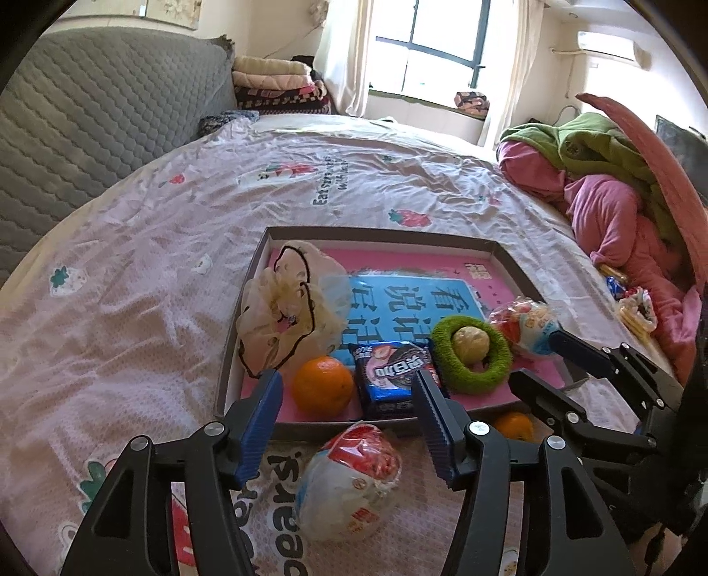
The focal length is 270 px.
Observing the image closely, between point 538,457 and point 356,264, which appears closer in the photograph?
point 538,457

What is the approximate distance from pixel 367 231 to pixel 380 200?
6.24 inches

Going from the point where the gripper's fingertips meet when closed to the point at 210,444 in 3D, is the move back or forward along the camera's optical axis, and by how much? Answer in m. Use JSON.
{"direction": "back", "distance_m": 0.067}

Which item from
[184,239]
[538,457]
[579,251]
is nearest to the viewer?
[538,457]

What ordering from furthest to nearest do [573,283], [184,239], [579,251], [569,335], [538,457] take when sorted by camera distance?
[579,251] > [573,283] > [184,239] > [569,335] > [538,457]

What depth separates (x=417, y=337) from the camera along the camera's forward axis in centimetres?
23.3

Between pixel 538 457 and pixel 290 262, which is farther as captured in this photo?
pixel 290 262

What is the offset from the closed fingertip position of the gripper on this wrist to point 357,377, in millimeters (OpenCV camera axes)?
(6, 16, 54)

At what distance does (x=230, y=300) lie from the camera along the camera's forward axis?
0.24 metres

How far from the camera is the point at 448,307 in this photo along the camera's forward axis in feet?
0.88

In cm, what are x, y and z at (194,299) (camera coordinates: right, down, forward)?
(-15.1, -0.4, 23.4)

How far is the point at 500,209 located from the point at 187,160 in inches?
28.93

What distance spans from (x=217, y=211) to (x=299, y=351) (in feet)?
0.96

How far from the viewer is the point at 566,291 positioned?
0.34m

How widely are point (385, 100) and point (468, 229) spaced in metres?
2.54

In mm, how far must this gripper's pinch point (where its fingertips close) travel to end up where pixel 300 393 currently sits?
45

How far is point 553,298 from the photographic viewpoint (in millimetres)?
300

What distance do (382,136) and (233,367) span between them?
110.7 centimetres

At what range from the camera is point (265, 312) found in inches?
7.76

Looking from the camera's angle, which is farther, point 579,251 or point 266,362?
point 579,251

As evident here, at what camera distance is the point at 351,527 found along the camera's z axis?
0.316 ft

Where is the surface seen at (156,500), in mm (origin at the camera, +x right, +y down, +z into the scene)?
(-53, 54, 45)

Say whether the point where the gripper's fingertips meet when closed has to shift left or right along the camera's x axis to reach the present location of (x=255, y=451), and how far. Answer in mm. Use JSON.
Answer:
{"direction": "left", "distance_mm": 30}

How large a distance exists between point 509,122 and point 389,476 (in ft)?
10.36

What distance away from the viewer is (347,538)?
0.10 metres

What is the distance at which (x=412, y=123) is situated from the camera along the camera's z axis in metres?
2.29

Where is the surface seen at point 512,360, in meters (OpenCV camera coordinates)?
(0.151, 0.053, 0.218)
